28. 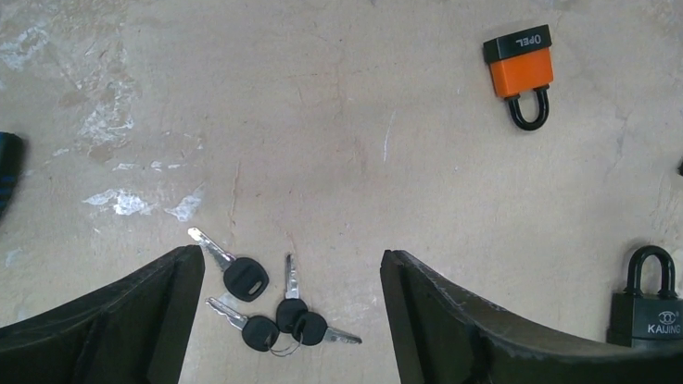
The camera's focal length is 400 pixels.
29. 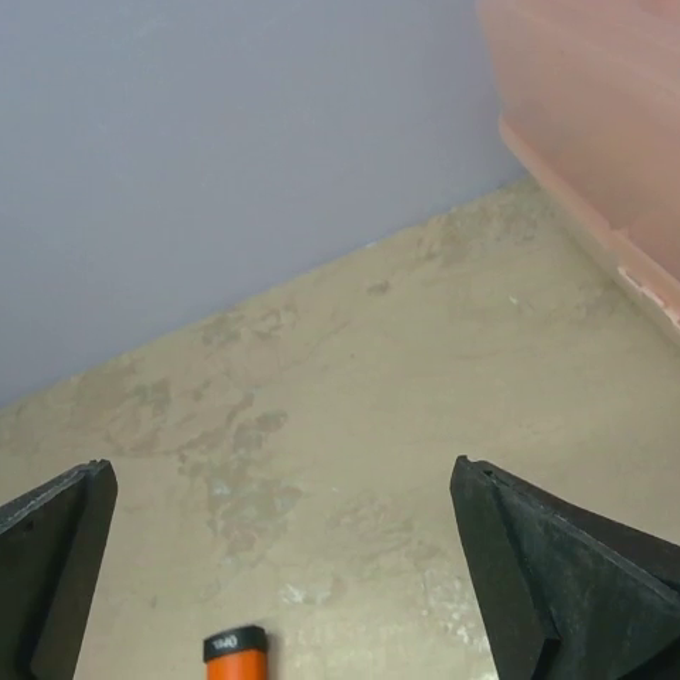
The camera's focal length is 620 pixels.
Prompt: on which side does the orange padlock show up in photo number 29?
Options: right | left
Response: left

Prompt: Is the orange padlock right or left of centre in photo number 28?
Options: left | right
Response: right

